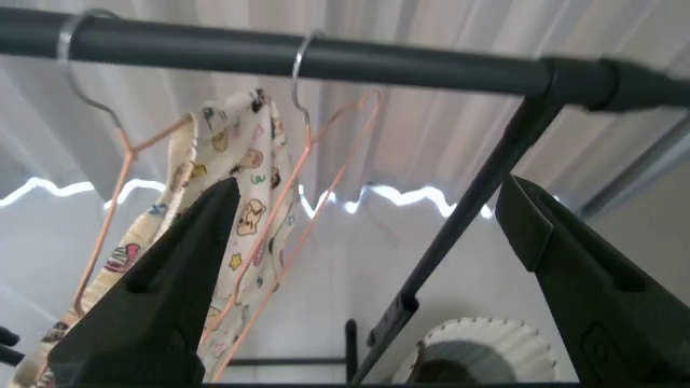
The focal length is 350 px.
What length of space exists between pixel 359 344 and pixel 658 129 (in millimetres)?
1170

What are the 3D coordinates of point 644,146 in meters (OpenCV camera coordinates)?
(0.994, -0.151, 1.132)

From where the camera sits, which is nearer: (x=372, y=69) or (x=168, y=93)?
(x=372, y=69)

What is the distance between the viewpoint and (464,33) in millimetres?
861

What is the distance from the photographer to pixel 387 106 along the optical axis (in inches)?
41.57

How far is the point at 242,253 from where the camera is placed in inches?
18.75

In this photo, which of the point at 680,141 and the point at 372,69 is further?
the point at 680,141

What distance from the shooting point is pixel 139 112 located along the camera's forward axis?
3.383ft

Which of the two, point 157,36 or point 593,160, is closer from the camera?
point 157,36

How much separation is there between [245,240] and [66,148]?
3.360 ft

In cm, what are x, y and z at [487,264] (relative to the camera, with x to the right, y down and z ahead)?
(56.7, 28.1, 135.1)

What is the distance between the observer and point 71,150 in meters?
1.136

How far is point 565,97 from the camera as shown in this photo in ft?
0.660

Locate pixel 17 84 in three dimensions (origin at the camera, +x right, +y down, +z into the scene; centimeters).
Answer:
(-85.6, -28.4, 91.6)

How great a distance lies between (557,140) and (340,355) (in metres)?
1.014

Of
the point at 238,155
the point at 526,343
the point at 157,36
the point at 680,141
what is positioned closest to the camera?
the point at 157,36

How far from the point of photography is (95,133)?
110.3 centimetres

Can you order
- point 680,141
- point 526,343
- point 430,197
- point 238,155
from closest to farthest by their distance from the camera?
point 238,155 → point 526,343 → point 680,141 → point 430,197

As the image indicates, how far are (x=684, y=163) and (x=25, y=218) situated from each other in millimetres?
2164

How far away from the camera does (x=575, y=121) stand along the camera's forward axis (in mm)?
1095

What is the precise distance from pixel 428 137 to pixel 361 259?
504 mm

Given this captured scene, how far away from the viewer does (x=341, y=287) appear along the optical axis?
1.249 meters

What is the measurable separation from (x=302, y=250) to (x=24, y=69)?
0.948m
